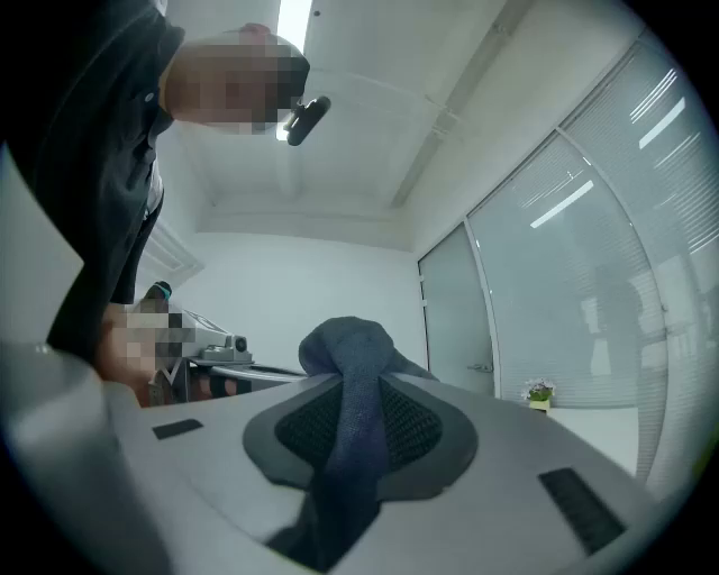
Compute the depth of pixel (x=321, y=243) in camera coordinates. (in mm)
2014 mm, roughly.
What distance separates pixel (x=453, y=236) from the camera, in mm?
The camera is 1551 mm from pixel (x=453, y=236).
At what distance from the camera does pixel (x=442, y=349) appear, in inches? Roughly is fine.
It's 64 in away.
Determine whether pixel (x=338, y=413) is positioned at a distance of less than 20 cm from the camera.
yes
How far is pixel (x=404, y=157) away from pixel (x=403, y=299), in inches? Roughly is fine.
Around 67 in.
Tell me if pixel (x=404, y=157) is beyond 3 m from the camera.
no
